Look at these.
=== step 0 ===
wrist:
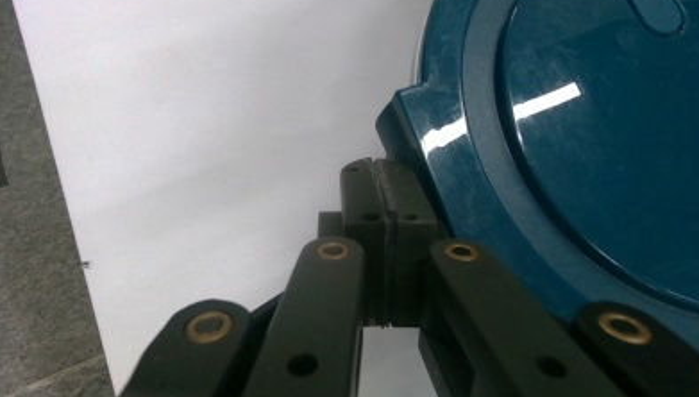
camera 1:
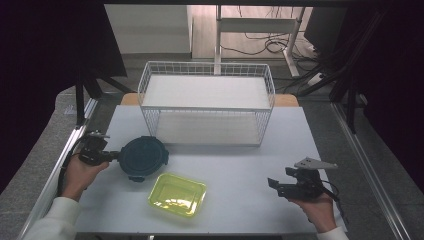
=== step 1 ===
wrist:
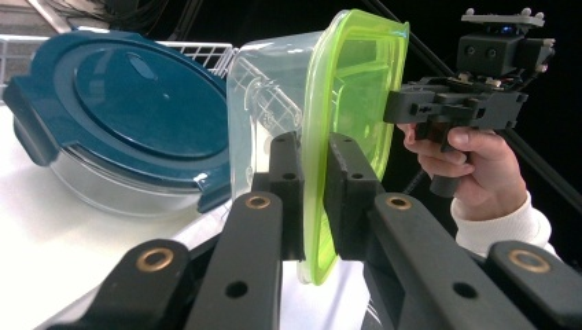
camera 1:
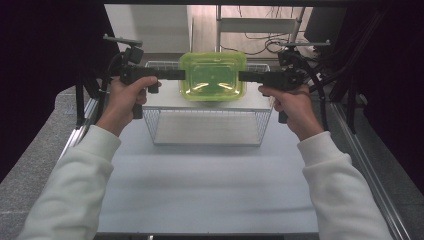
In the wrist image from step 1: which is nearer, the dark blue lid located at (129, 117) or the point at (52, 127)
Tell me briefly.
The point at (52, 127), I think.
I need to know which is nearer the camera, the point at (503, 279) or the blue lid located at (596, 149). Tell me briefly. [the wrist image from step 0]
The point at (503, 279) is closer to the camera.
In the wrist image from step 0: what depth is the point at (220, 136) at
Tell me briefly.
Its depth is about 15.8 cm.
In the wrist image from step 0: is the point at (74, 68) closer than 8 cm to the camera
Nope
